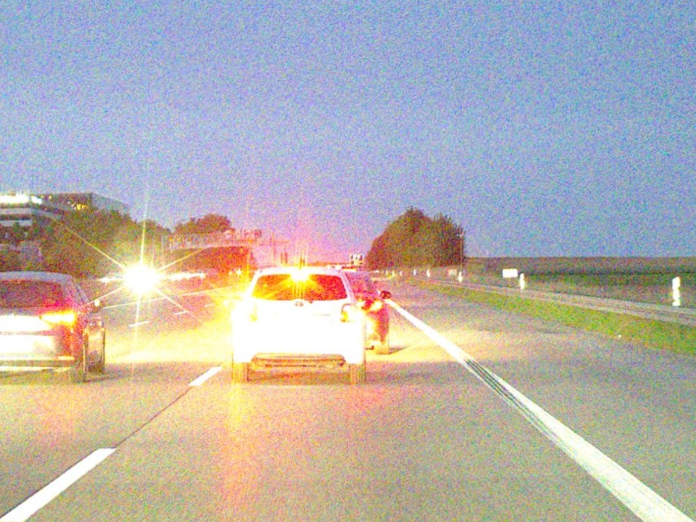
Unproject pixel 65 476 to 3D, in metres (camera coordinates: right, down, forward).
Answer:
(-2.02, 1.53, 19.13)

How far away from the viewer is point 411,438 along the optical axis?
2347 centimetres

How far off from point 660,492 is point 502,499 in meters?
1.18

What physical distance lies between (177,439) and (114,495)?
5.63 m

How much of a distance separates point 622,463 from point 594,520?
468 centimetres

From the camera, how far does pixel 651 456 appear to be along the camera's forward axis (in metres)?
21.2

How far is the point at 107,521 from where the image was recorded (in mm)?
15592

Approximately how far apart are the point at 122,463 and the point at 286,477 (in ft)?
5.09

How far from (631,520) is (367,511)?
1694mm

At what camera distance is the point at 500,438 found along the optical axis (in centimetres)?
2350

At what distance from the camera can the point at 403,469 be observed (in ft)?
65.2

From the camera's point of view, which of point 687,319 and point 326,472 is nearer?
point 326,472

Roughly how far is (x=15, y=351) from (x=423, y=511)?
52.5 ft

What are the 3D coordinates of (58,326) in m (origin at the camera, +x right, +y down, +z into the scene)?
(-3.48, 0.78, 32.18)

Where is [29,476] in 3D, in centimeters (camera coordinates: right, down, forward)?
(-228, 153, 1909)

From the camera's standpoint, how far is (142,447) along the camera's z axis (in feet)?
71.9

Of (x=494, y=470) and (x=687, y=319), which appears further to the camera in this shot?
(x=687, y=319)

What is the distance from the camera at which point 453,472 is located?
1944 cm

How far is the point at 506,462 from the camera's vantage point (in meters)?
20.4

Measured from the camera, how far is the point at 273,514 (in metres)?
16.3
